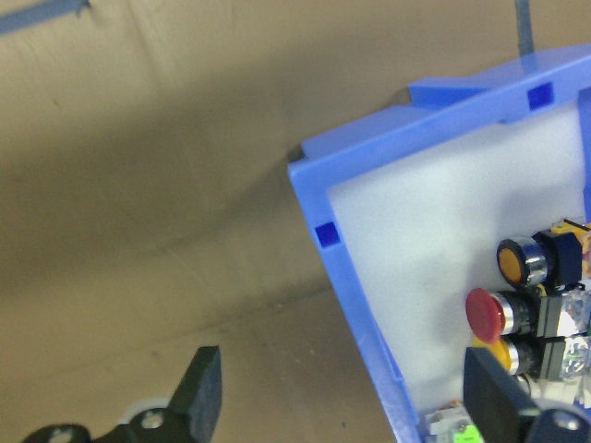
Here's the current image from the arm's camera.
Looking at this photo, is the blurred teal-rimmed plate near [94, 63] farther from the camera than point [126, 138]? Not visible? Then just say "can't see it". can't see it
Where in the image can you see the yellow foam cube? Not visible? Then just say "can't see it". can't see it
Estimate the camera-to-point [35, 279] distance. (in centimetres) 31.3 cm
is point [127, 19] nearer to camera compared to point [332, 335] yes
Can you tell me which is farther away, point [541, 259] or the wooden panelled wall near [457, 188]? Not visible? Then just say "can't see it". can't see it
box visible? yes
